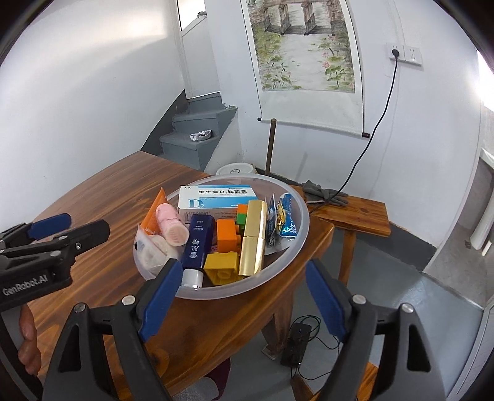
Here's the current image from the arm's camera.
- If the orange block at pixel (227, 236) marks the destination, how far should the grey glove at pixel (324, 192) travel left/right, up/down and forward/back as the camera sees it? [millimetres] Count right and down and forward as positive.
= (-367, 105, -583)
- From the camera's view, to reach the grey glove, which way must the yellow block at pixel (222, 266) travel horizontally?
= right
- I need the pink roll at the grey glove. Do I move it left or right in the picture?
= right
- Pretend the robot grabs the pink roll and brings it to the gold box at pixel (253, 237). Does the gripper carry it left or right in the frame?
= right
- Look at the orange pouch: is the grey glove to its left or its right in the photo?
= right
- Is the 10mm finger gap too small to fit the orange block at pixel (227, 236)?
= yes
